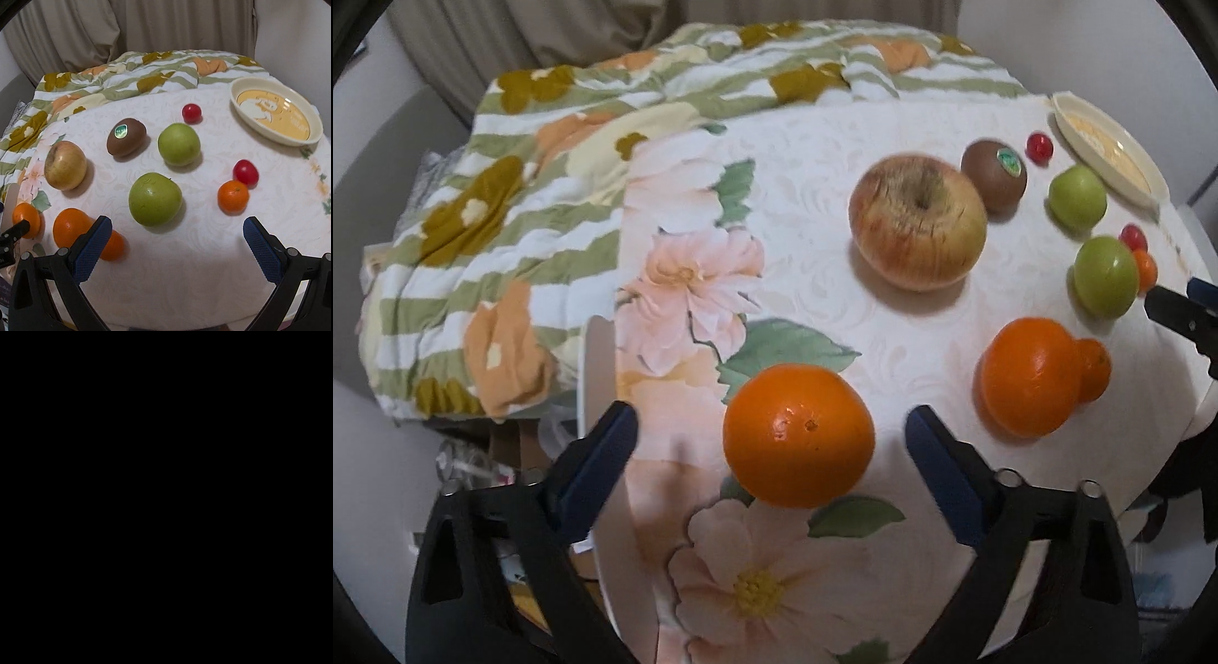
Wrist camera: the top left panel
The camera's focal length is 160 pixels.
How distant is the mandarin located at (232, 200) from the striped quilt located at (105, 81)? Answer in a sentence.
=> The direct distance between the striped quilt located at (105, 81) and the mandarin located at (232, 200) works out to 928 mm.
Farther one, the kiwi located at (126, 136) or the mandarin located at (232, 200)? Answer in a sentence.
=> Between the kiwi located at (126, 136) and the mandarin located at (232, 200), the one lying at greater depth is the kiwi.
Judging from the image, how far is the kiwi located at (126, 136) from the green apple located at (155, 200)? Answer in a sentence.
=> Between the kiwi located at (126, 136) and the green apple located at (155, 200), the distance is 105 mm.
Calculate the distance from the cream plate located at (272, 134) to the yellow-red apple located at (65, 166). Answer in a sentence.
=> Going straight from the cream plate located at (272, 134) to the yellow-red apple located at (65, 166) covers 282 mm.
